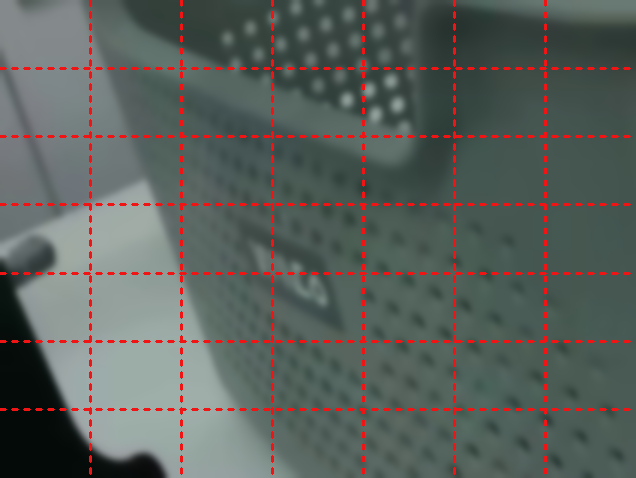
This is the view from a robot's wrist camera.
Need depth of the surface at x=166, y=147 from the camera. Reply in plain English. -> Looking through the camera, the surface at x=166, y=147 is about 17.7in away.
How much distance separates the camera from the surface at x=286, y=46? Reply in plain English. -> Along the camera's viewing axis, the surface at x=286, y=46 is 21.7in out.
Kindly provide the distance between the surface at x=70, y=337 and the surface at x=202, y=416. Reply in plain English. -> As the crow flies, the surface at x=70, y=337 to the surface at x=202, y=416 is 4.4in.
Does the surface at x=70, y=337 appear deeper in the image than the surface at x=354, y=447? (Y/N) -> Y
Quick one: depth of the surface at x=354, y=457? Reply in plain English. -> Relative to the camera, the surface at x=354, y=457 sits at a depth of 15.7in.
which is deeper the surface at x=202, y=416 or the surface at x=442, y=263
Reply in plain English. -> Of the pair the surface at x=202, y=416 and the surface at x=442, y=263, the one farther out is the surface at x=202, y=416.
